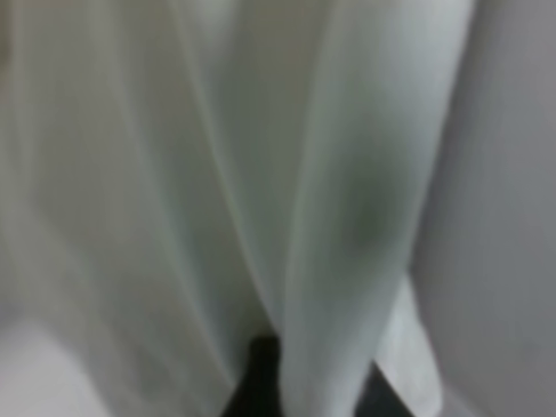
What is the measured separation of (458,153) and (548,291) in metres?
0.10

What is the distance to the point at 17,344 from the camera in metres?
0.22

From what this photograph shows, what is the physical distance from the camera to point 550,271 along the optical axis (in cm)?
39.1

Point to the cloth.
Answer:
(308, 163)

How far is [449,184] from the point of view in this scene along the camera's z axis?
0.41 metres

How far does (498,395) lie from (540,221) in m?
0.15

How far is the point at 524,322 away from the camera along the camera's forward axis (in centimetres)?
42.1

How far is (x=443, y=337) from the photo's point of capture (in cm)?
47.6

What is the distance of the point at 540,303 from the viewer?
405 mm

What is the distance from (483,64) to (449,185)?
0.273 ft

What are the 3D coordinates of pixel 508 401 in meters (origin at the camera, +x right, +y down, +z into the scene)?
(0.155, 0.130, 0.464)

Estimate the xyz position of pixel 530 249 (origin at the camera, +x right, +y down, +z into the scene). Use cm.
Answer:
(14.3, 2.3, 39.2)

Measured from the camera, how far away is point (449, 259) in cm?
43.5

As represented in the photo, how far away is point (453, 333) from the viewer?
1.533 ft

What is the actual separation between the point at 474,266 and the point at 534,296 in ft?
0.13
